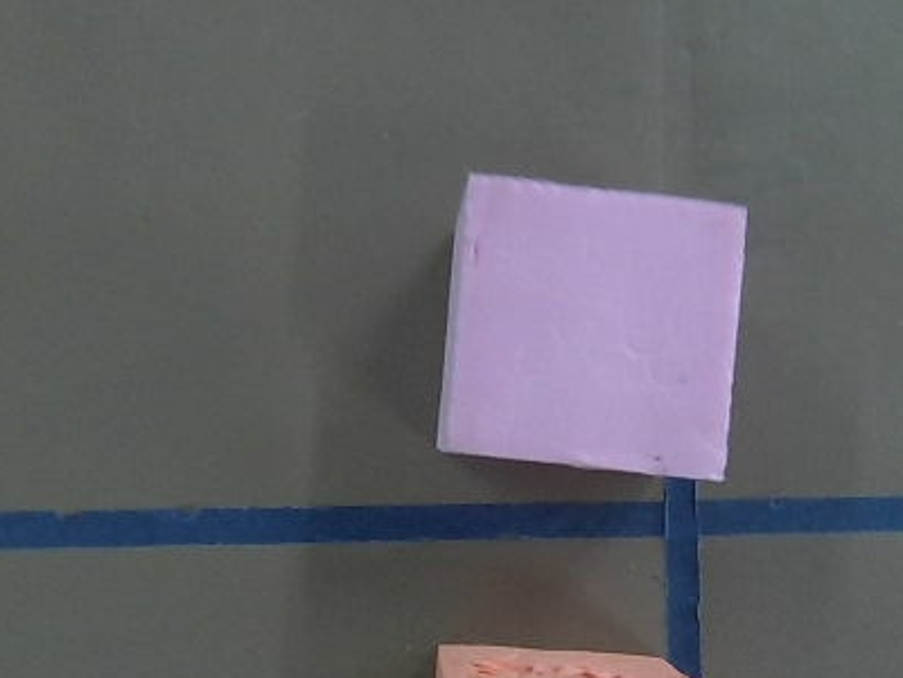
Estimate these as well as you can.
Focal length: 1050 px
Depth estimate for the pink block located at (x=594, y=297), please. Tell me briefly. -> Close to 217 mm.
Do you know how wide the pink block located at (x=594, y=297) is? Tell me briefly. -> 60 mm or so.
